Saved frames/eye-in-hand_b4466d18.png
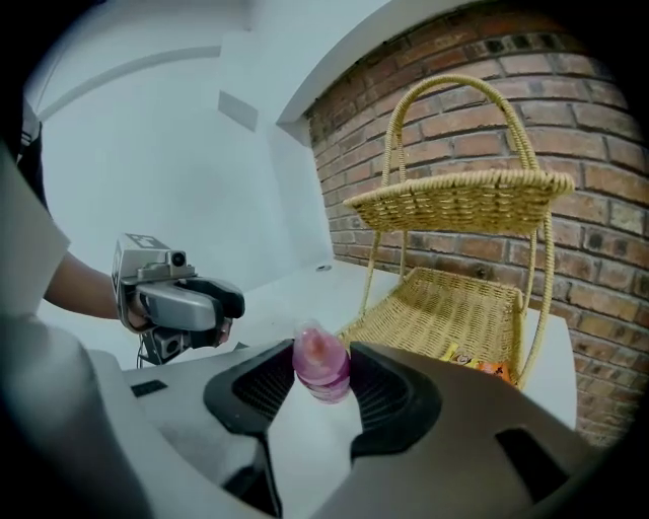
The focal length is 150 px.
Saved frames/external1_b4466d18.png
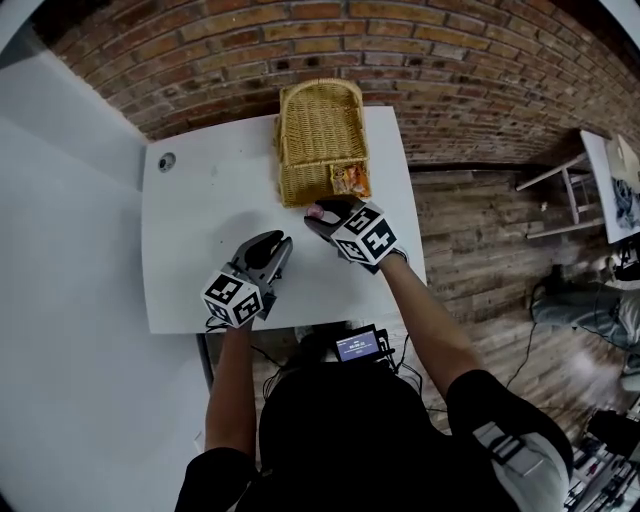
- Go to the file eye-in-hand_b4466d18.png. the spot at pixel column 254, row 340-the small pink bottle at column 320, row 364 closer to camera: The small pink bottle at column 320, row 364
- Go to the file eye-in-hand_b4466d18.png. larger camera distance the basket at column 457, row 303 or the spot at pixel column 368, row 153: The spot at pixel column 368, row 153
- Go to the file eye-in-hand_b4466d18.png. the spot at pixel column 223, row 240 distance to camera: 20.5 in
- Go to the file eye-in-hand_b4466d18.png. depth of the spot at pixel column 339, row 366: 3.1 in
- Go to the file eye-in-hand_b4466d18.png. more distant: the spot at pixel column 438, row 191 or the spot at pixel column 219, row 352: The spot at pixel column 219, row 352
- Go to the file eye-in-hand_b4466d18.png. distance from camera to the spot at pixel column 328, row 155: 21.9 in
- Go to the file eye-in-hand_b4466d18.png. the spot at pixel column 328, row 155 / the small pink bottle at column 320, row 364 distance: 27.7 in
